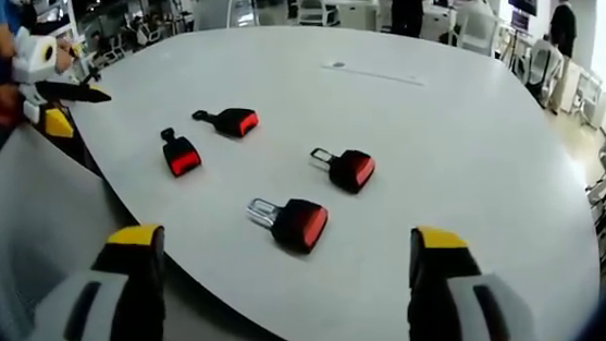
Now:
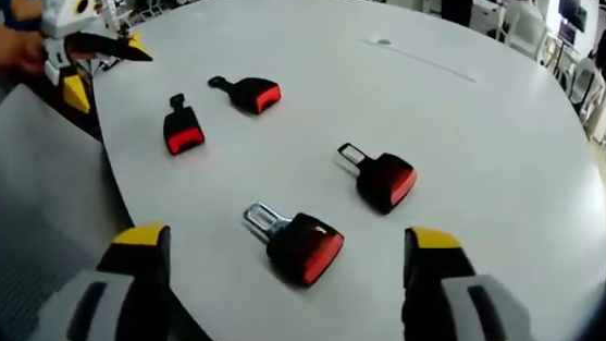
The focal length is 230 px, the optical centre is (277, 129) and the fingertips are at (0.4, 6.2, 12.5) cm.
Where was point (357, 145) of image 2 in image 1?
[325, 148]
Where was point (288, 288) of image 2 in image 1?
[292, 256]
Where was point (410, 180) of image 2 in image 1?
[370, 166]
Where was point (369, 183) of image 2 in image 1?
[338, 172]
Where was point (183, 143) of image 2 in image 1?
[184, 165]
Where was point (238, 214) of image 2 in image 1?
[242, 210]
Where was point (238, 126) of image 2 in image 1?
[226, 148]
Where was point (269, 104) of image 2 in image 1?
[250, 127]
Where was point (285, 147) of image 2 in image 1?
[268, 158]
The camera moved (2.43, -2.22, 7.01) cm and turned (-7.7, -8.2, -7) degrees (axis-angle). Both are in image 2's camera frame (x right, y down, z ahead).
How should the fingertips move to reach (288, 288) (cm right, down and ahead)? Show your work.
Same point in image 1: (292, 256)
Lens distortion: too large to triangulate
Estimated depth ≈ 15.4 cm
Right of the camera ≈ 0.9 cm
Down from the camera ≈ 12.9 cm
Offset = (right, down, depth) - fingertips = (0.9, 12.9, 15.4) - (0.4, 6.2, 12.5) = (0.5, 6.7, 2.9) cm
Is that point where the fingertips would close? no
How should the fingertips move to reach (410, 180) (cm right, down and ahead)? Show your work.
Same point in image 1: (370, 166)
Lens distortion: too large to triangulate
Estimated depth ≈ 19.2 cm
Right of the camera ≈ 12.9 cm
Down from the camera ≈ 4.9 cm
Offset = (right, down, depth) - fingertips = (12.9, 4.9, 19.2) - (0.4, 6.2, 12.5) = (12.5, -1.3, 6.7) cm
Is that point where the fingertips would close? no
